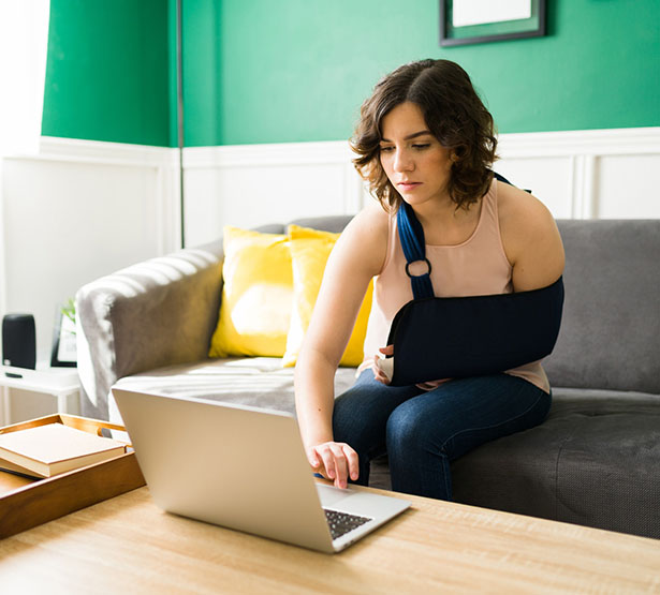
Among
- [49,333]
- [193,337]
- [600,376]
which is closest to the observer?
[600,376]

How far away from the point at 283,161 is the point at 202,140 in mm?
440

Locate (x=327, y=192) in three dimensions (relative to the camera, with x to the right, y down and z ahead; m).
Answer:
(-0.01, -0.39, 2.80)

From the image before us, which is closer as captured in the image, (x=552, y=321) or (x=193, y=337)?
(x=552, y=321)

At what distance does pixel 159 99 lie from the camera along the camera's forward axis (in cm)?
314

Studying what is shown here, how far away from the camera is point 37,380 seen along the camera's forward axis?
7.38 feet

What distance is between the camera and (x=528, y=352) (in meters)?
1.47

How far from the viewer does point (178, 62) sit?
299cm

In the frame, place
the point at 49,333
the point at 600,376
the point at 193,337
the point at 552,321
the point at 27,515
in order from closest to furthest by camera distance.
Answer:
the point at 27,515, the point at 552,321, the point at 600,376, the point at 193,337, the point at 49,333

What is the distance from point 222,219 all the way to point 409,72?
180cm

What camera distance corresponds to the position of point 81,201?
2.82 metres

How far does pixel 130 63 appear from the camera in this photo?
9.85ft

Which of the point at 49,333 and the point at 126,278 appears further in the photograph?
the point at 49,333

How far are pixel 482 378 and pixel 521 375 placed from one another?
0.11 metres

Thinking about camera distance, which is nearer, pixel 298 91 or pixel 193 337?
pixel 193 337

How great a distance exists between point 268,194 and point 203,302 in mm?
777

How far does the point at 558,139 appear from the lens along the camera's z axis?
2.38 m

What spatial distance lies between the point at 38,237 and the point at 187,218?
26.5 inches

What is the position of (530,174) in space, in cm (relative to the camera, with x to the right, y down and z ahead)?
(66, -40, 245)

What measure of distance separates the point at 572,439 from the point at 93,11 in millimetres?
2376

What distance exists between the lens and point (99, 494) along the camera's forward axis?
1049 millimetres

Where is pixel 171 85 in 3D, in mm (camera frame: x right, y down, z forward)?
(-678, -906, 3189)

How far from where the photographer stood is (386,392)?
1.48m
